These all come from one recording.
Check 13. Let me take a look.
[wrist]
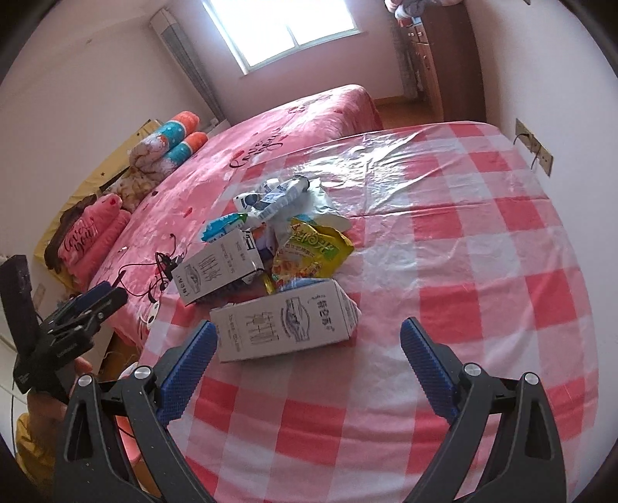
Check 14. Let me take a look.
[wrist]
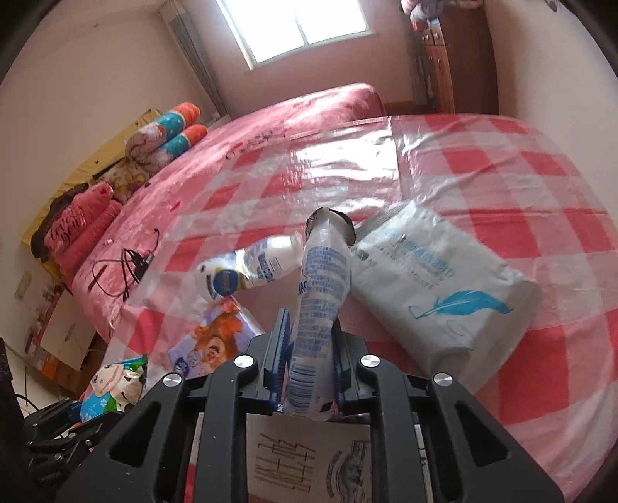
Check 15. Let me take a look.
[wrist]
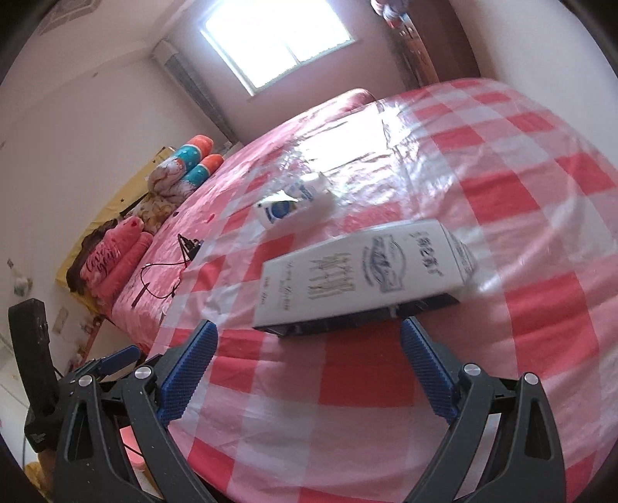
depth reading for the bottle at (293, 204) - 25.8 cm
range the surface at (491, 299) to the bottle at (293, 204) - 21.2 cm
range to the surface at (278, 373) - 15.3 cm
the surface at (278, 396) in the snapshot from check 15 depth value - 14.1 cm
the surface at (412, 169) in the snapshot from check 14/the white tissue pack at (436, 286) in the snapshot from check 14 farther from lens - The surface at (412, 169) in the snapshot from check 14
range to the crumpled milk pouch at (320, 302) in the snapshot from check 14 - 8.8 cm
